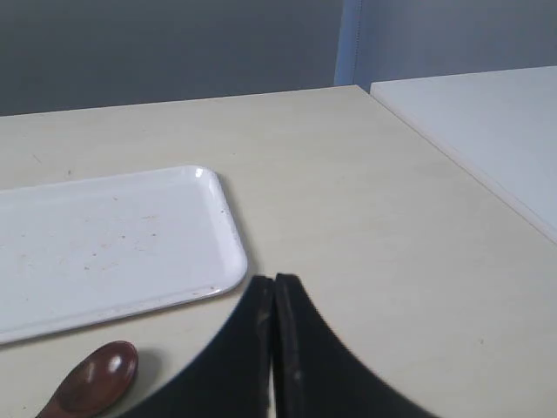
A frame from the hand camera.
Checking the spoon near (99,380) against the tray near (97,250), the one nearer my gripper is the spoon.
